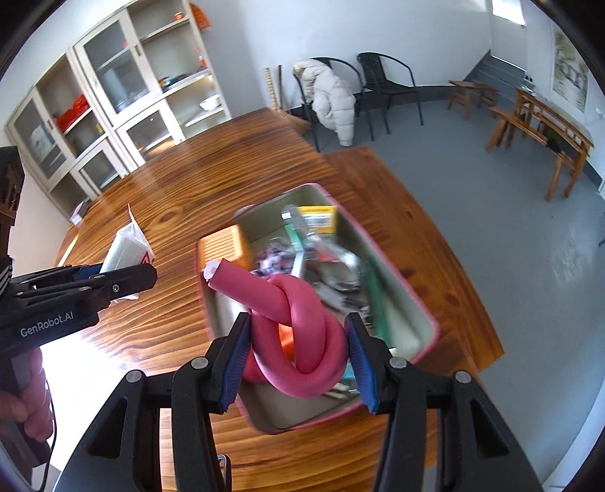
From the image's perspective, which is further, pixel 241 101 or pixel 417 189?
pixel 241 101

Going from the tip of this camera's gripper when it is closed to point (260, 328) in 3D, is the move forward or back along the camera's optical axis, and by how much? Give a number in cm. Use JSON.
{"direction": "back", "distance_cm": 2.2}

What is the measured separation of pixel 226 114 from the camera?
1390mm

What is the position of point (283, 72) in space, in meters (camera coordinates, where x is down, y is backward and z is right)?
(-1.598, -1.533, -0.127)

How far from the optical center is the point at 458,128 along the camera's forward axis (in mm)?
1736

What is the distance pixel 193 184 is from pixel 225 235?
0.925ft

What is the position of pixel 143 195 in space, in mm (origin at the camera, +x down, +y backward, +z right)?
(-173, -516, -421)

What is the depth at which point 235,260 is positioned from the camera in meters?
0.25

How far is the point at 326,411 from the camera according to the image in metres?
0.19

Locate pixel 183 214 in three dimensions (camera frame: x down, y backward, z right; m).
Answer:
(-0.086, -0.410, -0.223)

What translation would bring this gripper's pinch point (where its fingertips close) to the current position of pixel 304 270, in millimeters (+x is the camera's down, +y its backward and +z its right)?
(-24, -112, 6)

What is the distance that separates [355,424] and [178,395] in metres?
0.19

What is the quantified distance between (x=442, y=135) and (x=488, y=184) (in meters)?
0.75

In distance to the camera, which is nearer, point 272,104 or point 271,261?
point 271,261

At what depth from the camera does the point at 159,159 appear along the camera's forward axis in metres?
0.65

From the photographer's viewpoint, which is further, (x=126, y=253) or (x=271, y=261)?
(x=271, y=261)

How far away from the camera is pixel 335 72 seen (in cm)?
161.9

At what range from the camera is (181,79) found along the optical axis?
43.53 inches

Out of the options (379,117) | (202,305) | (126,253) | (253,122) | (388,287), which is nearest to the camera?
(126,253)

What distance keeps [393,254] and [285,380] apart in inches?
8.83

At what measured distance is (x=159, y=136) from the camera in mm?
1328

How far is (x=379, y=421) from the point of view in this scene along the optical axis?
17.2 cm

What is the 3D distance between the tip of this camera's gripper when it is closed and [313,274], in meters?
0.13

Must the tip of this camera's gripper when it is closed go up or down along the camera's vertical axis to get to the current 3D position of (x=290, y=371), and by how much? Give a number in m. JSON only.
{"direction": "down", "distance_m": 0.018}

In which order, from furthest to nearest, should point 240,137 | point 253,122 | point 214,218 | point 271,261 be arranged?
point 253,122 > point 240,137 > point 214,218 > point 271,261

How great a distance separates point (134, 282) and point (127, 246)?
0.03 meters

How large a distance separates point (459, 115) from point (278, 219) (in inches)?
119.68
